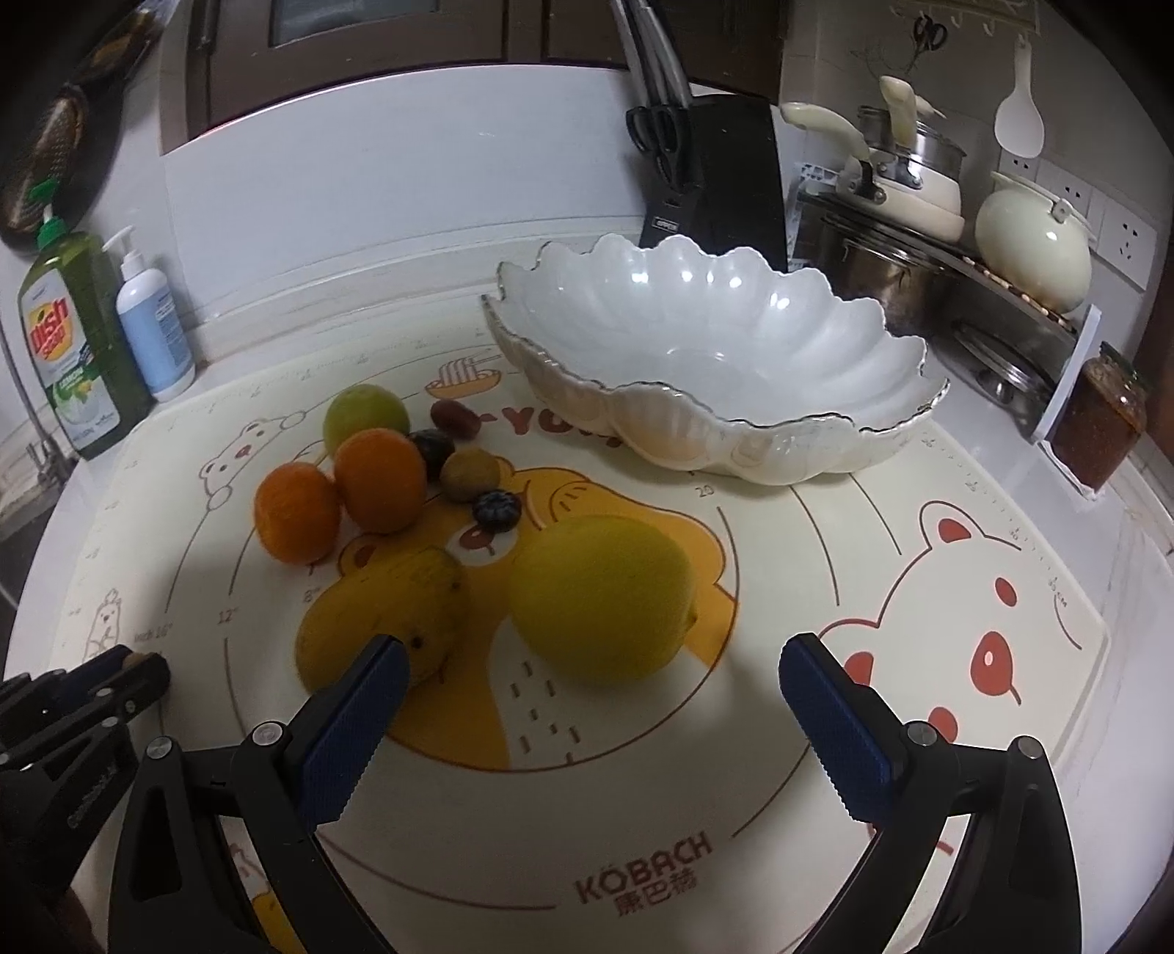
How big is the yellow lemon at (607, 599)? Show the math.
True size ≈ 5.9 cm
Opposite edges: (509, 599), (693, 599)
Size in the image = 693 − 509 = 184 px
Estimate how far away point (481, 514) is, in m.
0.194
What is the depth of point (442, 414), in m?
0.240
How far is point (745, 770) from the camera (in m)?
0.131
